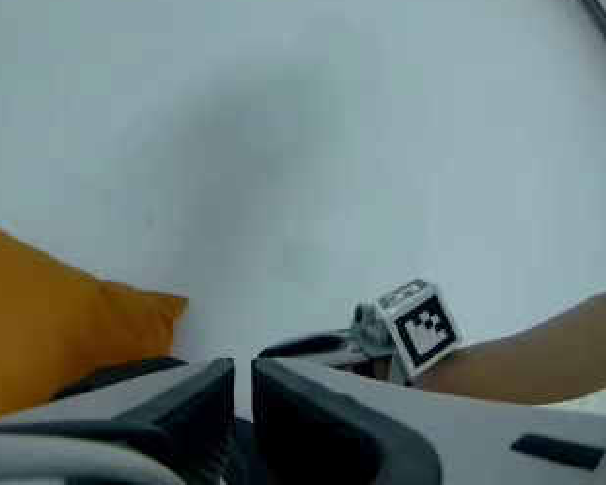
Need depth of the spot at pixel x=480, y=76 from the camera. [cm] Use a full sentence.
Looking through the camera, the spot at pixel x=480, y=76 is about 70.8cm away.
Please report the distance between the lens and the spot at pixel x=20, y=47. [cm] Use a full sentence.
In this image, the depth of the spot at pixel x=20, y=47 is roughly 31.1cm.
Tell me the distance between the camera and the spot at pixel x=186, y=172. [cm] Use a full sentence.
The estimated depth of the spot at pixel x=186, y=172 from the camera is 46.5cm.
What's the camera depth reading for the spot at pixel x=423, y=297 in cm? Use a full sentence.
From the lens, the spot at pixel x=423, y=297 is about 27.8cm away.
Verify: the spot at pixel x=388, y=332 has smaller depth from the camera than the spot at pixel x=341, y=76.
Yes
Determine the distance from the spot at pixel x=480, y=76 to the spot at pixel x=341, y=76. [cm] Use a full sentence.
The direct distance between the spot at pixel x=480, y=76 and the spot at pixel x=341, y=76 works out to 45.3cm.
